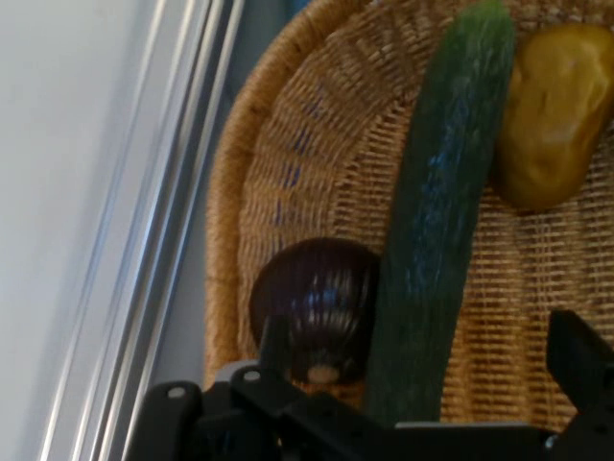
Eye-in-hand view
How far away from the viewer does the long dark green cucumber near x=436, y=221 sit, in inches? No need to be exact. 10in
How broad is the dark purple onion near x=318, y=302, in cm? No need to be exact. 6cm
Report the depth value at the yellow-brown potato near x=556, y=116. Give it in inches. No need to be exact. 11in
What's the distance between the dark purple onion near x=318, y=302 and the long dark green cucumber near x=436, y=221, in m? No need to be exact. 0.07m
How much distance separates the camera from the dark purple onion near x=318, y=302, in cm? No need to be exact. 28cm
